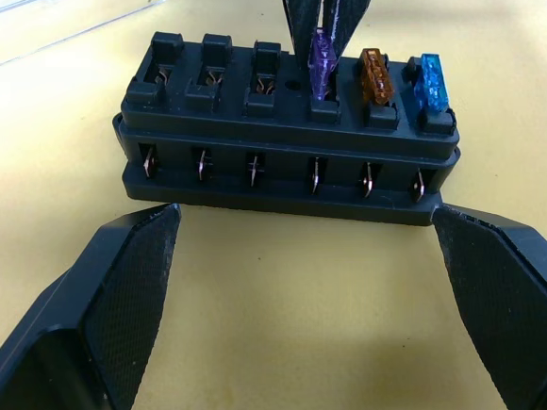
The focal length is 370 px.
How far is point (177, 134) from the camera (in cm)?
10.2
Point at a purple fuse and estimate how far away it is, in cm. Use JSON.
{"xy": [323, 57], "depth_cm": 9.7}
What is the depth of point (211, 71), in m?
0.112
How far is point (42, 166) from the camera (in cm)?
12.4
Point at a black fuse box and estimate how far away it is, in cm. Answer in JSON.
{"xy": [222, 126], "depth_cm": 9.8}
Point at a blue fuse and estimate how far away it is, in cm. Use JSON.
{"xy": [429, 88], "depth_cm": 9.7}
